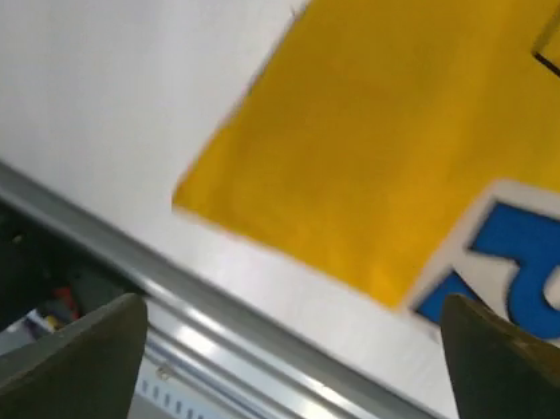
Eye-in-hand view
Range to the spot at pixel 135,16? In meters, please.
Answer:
0.268 m, roughly.
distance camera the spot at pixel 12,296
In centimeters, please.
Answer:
Its depth is about 36.6 cm.
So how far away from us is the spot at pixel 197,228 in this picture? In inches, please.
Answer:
The spot at pixel 197,228 sits about 12.4 in away.
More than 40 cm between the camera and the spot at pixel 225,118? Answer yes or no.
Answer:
no
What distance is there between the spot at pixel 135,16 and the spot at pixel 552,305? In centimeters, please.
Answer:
roughly 24.0 cm
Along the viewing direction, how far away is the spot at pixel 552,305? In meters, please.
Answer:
Around 0.221 m.
